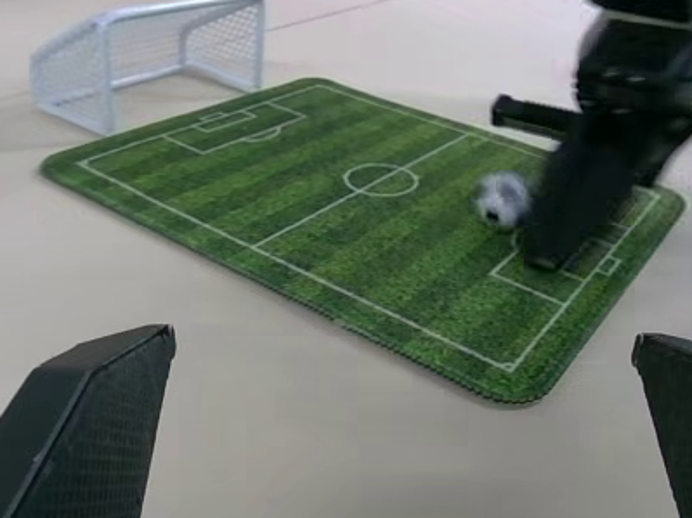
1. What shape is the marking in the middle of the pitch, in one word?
Circle
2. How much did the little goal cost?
Can't tell from the photo.
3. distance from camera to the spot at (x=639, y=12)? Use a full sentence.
The camera sees the spot at (x=639, y=12) at a depth of 25.5 cm.
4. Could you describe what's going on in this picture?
A green mat printed like a sports pitch lies on a pale surface, with a small white goal frame behind one end. A blurry black robotic-looking arm reaches in from the right, next to a small ball. Dark gripper fingers show at the lower left and right edges.
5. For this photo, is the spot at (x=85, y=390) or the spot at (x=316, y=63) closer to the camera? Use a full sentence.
Checking the spot at (x=85, y=390) against the spot at (x=316, y=63), the one with less depth is the spot at (x=85, y=390).
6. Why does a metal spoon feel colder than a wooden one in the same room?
Metal conducts heat away from your hand faster than wood does.
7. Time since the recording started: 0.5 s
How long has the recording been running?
It has been running for 0.5 seconds.
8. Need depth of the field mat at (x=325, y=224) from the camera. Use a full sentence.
The field mat at (x=325, y=224) appears at a camera distance of 27.2 cm.
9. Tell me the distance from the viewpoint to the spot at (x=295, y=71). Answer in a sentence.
The camera's distance to the spot at (x=295, y=71) comes out to 44.4 cm.
